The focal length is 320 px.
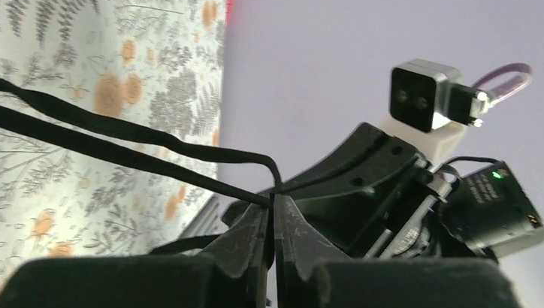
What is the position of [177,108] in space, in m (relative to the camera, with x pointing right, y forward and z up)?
(-0.132, 0.455, 0.063)

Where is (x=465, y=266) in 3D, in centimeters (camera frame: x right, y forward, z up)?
(2.0, 3.2, -1.2)

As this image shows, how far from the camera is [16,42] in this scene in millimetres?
200

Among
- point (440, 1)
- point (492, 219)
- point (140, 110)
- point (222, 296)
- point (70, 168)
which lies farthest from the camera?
point (440, 1)

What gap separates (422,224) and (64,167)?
278mm

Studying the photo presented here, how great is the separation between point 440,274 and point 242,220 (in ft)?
0.26

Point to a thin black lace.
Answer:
(110,131)

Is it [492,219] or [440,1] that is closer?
[492,219]

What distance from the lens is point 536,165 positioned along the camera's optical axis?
61.9 cm

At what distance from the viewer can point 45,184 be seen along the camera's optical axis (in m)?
0.24

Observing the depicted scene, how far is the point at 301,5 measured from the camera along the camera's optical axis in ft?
2.06

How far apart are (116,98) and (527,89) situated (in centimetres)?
69.7

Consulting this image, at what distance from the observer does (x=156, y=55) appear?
1.229 feet

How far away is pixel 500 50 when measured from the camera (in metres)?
0.59

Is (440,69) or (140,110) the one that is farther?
(140,110)

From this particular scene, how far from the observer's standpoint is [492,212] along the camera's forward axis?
0.23 m

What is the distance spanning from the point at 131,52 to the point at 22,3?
0.13 m

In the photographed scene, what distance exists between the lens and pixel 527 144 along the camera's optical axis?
0.62 metres
